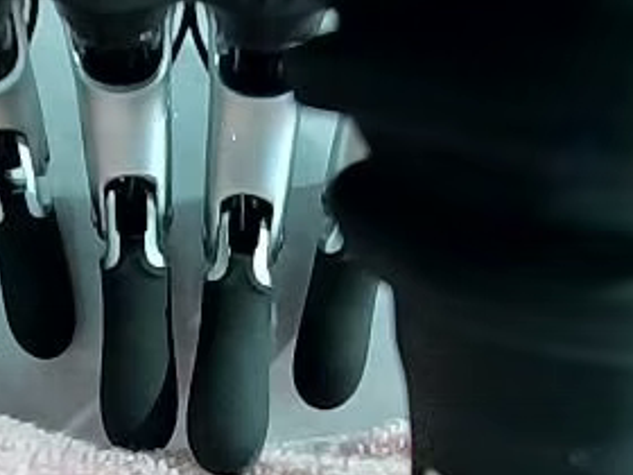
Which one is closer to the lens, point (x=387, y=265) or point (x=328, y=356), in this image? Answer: point (x=387, y=265)
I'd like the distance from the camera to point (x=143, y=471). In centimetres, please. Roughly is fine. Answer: 13 centimeters
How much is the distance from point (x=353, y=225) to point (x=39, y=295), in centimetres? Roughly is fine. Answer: 9 centimeters
